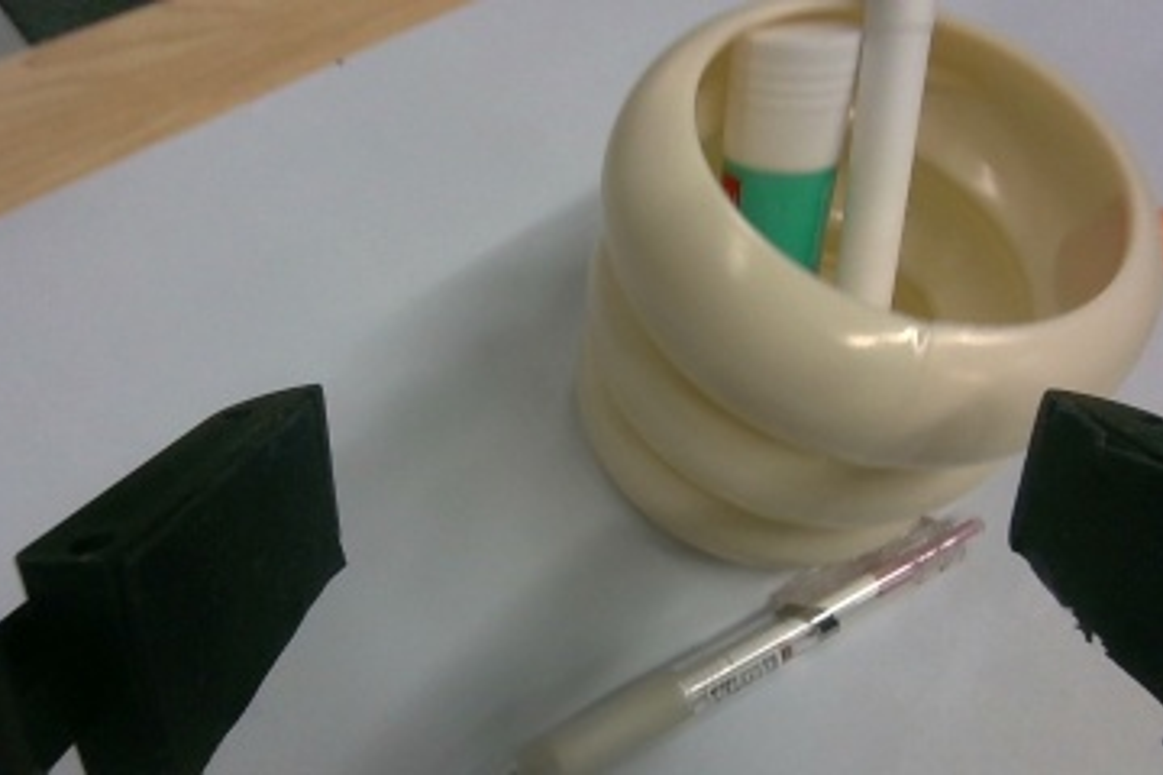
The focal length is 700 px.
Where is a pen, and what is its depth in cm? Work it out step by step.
Position in the image: (747, 657)
Opposite edges: (734, 627), (763, 678)
Apparent size = √((763 - 734)² + (678 - 627)²) = 59 px
True size ≈ 1.3 cm
Distance = focal length · true size / apparent size = 700 · 1.3 / 59 = 15.4 cm
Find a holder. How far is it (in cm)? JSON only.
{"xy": [825, 389], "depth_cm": 10.9}
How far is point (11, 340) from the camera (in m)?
0.189
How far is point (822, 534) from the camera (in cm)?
15.5
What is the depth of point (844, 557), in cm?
17.3
